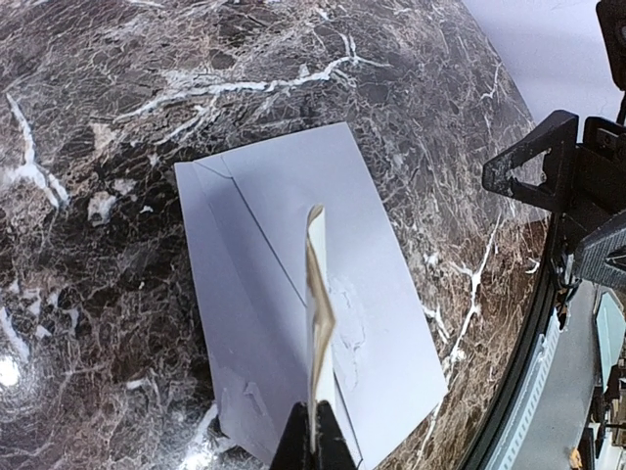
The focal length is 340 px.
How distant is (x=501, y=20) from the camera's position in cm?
44.0

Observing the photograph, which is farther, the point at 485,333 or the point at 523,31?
the point at 523,31

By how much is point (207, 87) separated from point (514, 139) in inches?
16.40

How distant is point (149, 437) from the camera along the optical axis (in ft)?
0.414

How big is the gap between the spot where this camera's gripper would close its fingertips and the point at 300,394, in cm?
8.1

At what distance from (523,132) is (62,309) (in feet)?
1.894

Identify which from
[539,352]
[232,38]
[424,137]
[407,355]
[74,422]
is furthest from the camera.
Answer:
[539,352]

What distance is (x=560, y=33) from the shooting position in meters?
0.395

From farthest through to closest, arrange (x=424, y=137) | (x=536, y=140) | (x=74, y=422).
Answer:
(x=424, y=137) → (x=536, y=140) → (x=74, y=422)

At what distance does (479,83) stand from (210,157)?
0.380 metres

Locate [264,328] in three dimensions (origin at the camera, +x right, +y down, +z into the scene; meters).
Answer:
(-0.020, 0.046, 0.165)

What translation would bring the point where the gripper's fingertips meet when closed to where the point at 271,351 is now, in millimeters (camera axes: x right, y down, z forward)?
(-19, 4, 72)

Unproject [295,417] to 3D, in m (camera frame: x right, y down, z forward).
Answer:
(-0.002, 0.048, 0.080)

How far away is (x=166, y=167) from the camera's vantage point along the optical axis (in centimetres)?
15.4

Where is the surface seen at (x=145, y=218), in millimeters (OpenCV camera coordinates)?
(-75, -8, 145)

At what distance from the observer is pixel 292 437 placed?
71 mm

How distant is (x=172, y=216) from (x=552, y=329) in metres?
0.484

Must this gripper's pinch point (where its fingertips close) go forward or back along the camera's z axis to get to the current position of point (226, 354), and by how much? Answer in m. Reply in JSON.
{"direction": "forward", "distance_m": 0.060}

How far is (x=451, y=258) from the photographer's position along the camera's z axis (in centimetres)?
25.9

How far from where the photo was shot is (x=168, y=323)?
143 mm

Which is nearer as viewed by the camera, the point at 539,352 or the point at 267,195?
the point at 267,195

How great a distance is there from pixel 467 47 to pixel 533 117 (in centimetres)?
24.5

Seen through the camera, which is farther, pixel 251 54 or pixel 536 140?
pixel 251 54

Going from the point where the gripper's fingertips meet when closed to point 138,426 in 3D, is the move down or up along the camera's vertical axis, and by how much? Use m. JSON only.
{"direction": "down", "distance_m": 0.034}

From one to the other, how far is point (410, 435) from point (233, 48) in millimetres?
290

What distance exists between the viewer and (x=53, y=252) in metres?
0.120

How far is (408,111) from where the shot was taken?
0.867 ft
